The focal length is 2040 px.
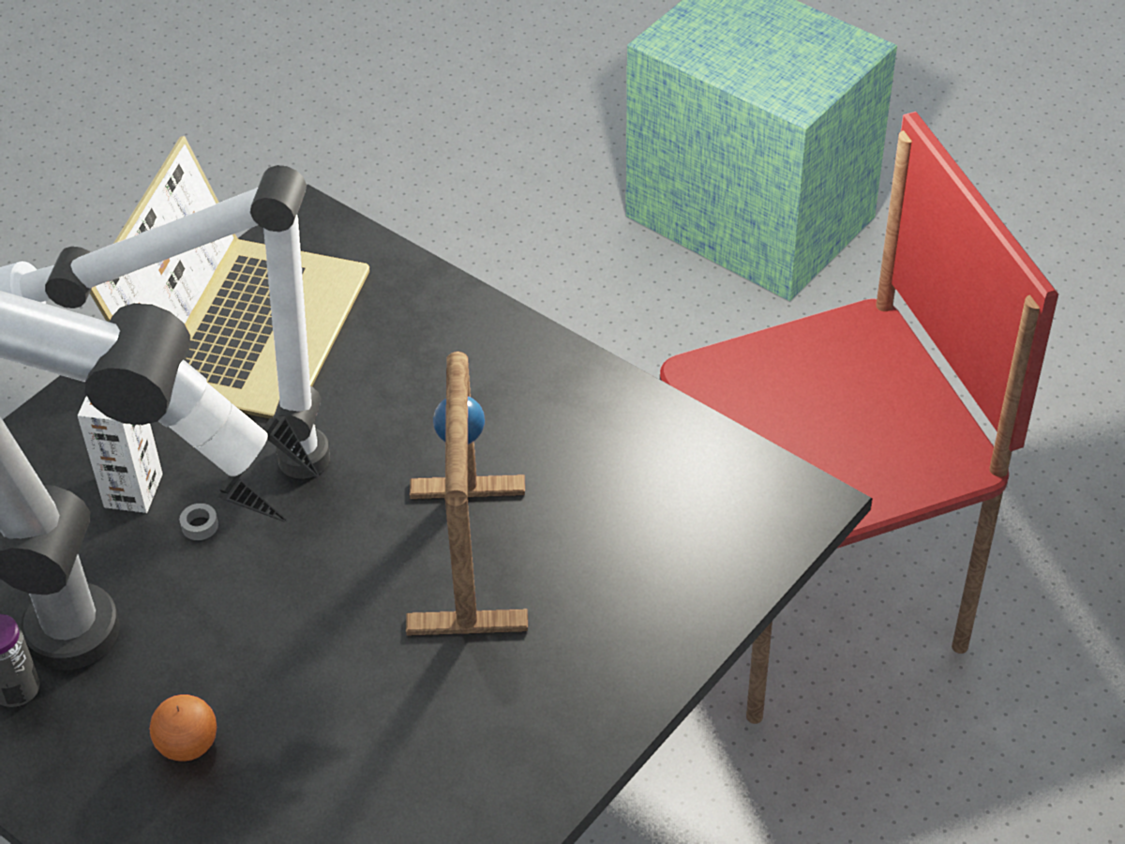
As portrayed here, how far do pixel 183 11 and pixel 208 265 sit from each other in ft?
5.659

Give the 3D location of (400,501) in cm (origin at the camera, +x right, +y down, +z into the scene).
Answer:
(-22.5, 11.0, 284.1)

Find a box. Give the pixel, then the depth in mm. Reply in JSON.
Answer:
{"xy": [121, 459], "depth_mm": 2755}

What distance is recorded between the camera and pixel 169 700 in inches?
100.05

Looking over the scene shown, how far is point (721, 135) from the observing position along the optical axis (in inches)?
150.53

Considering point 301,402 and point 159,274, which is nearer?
point 301,402

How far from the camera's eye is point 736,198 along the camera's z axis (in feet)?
12.815

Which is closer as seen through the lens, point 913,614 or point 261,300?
point 261,300

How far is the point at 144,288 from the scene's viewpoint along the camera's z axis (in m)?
2.959

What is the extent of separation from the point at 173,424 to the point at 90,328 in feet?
0.468

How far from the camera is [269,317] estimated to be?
10.068ft

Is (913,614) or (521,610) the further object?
(913,614)

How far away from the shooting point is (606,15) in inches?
181.80

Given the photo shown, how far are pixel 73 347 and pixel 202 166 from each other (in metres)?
2.105

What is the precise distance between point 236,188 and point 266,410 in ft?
4.623

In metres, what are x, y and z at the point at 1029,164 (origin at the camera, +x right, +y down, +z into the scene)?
(0.975, -0.537, 4.253)

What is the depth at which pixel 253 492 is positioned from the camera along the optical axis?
237.3 centimetres

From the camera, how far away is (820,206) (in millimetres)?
3892
